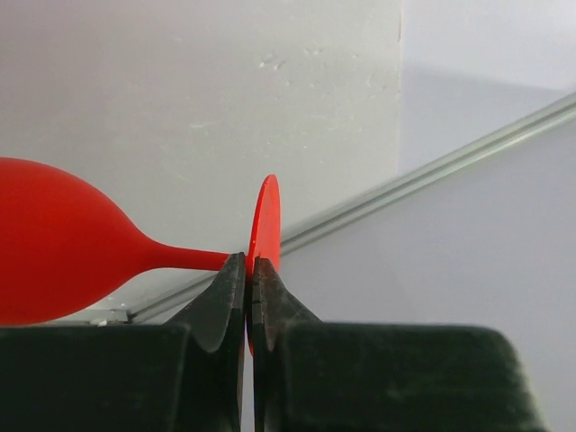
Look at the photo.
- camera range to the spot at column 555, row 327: 24.8 in
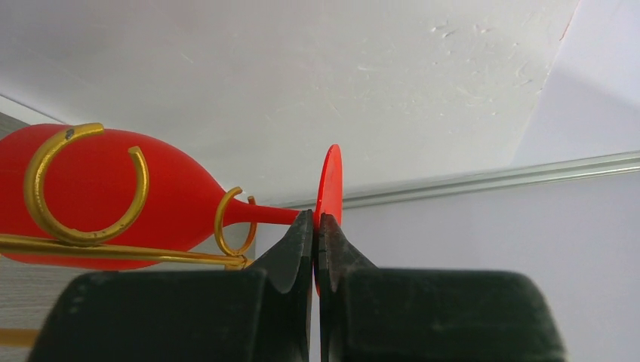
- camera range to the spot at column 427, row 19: 12.0 in
